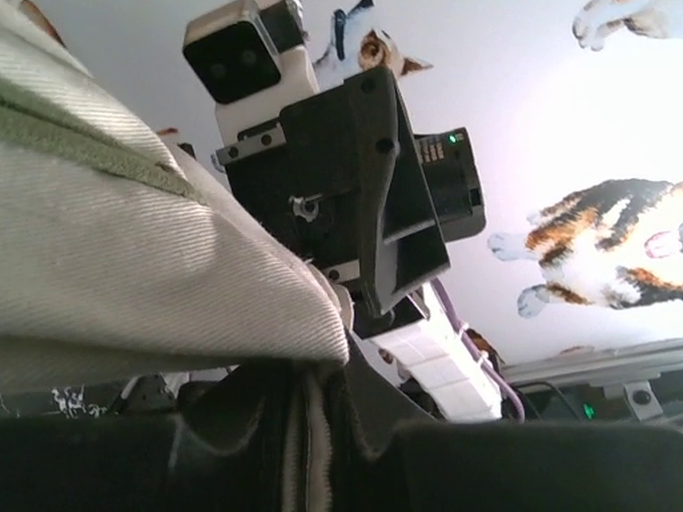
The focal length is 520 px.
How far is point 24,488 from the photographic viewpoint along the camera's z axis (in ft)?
0.098

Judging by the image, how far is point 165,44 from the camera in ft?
2.275

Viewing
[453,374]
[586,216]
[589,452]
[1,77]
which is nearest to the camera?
[589,452]

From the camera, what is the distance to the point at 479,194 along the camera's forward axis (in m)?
0.327

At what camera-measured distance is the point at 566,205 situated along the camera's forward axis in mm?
739

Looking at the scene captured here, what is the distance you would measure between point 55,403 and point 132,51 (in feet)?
1.542

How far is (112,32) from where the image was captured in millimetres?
691

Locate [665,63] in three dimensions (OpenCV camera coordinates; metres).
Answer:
(0.391, -0.234, 0.651)

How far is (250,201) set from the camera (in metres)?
0.282

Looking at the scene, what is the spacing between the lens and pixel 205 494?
0.041 metres

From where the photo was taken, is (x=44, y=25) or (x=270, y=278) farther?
(x=44, y=25)

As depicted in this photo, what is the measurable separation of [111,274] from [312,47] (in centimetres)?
64.1

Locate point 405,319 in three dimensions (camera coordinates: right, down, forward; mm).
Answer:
(48, 48, 394)

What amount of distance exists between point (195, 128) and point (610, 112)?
55.6 cm

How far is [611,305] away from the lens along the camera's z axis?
80.2 centimetres

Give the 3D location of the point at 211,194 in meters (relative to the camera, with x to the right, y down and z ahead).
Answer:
(-0.028, -0.013, 0.110)

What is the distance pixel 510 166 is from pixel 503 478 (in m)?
0.737

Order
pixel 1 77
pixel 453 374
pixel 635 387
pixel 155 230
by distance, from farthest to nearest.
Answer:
pixel 635 387 > pixel 453 374 > pixel 155 230 > pixel 1 77

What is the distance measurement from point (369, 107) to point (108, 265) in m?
0.167

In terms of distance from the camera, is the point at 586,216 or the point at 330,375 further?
the point at 586,216

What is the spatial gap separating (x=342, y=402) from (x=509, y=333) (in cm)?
80.8

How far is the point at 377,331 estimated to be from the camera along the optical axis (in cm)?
39.4
